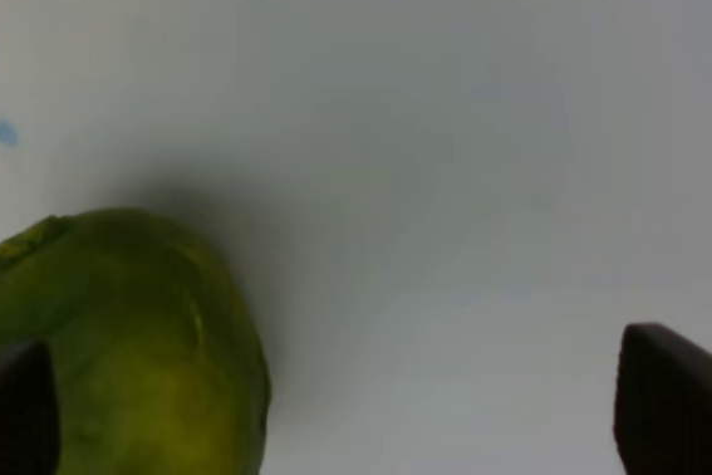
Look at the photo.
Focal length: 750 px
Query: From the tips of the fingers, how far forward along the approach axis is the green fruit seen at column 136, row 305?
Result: About 1.9in.
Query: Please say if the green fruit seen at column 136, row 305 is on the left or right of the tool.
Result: Left.
